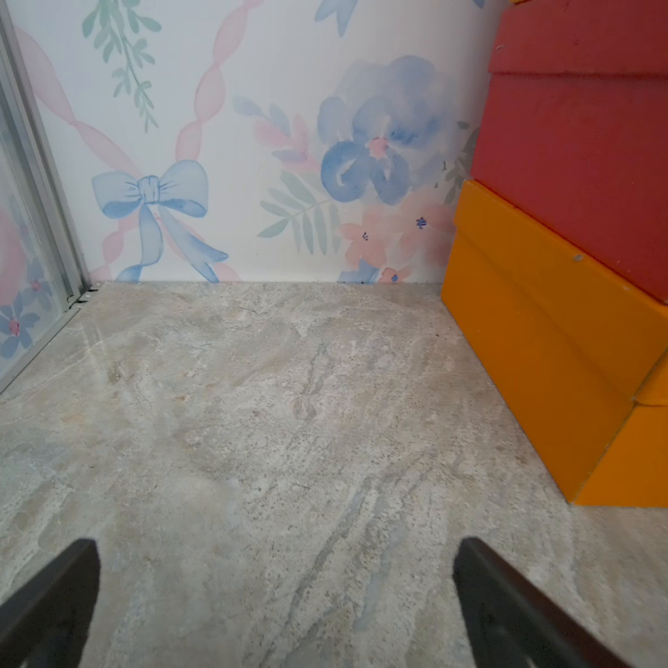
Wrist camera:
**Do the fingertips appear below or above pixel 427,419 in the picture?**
below

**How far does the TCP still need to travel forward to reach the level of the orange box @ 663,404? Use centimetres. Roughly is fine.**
8 centimetres

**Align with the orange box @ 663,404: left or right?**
right

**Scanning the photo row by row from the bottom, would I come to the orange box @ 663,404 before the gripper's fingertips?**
no

